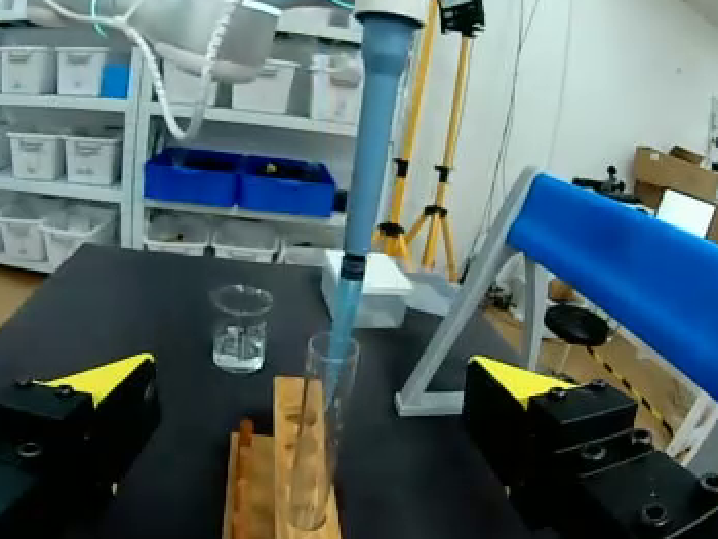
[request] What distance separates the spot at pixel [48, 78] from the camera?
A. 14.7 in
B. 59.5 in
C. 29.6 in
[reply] B. 59.5 in
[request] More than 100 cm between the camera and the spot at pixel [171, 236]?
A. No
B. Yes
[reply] B. Yes
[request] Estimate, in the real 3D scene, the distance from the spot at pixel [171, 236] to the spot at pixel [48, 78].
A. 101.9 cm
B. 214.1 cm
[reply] A. 101.9 cm
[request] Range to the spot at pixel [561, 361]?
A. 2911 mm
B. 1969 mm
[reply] B. 1969 mm
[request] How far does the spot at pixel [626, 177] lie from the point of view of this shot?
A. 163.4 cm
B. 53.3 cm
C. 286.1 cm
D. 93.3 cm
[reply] C. 286.1 cm
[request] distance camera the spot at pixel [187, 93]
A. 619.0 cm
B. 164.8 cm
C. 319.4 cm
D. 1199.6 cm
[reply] B. 164.8 cm
